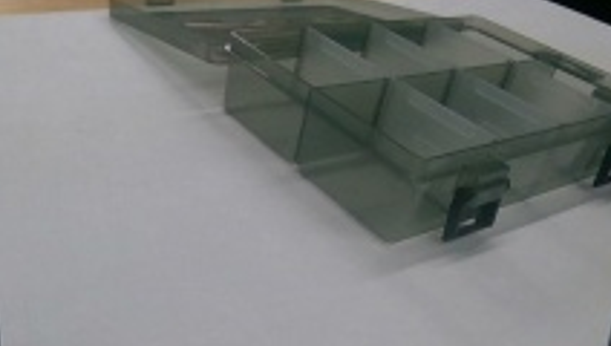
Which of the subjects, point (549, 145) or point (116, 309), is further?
point (549, 145)

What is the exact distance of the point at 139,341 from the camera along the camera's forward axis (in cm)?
18.4

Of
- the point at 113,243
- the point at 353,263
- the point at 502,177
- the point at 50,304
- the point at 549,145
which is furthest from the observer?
the point at 549,145

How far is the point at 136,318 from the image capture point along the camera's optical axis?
0.632ft

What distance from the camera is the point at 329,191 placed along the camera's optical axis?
0.278 m

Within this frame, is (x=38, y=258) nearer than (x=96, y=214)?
Yes

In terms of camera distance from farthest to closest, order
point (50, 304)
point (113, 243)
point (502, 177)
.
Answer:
point (502, 177)
point (113, 243)
point (50, 304)

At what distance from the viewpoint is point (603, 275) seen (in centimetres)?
27.4

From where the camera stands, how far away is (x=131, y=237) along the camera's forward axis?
0.742ft

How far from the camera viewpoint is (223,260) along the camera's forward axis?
0.744ft

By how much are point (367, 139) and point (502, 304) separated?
0.081 m

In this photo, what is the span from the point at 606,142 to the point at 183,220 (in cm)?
21.5

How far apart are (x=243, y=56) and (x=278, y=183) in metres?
0.065

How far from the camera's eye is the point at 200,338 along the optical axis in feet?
0.626

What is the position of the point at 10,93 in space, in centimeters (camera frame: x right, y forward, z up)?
(-14.6, 30.0, 4.0)

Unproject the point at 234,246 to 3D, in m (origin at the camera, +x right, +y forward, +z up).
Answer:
(-0.027, 0.235, -0.028)

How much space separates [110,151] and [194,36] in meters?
0.117

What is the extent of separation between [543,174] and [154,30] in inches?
9.06

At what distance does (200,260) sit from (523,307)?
12.3cm

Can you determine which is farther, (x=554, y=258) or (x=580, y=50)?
(x=580, y=50)

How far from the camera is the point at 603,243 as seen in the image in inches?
11.70

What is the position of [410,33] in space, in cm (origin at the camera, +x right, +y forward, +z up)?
(6.2, 39.5, 8.3)

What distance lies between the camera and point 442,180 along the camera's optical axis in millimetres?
248
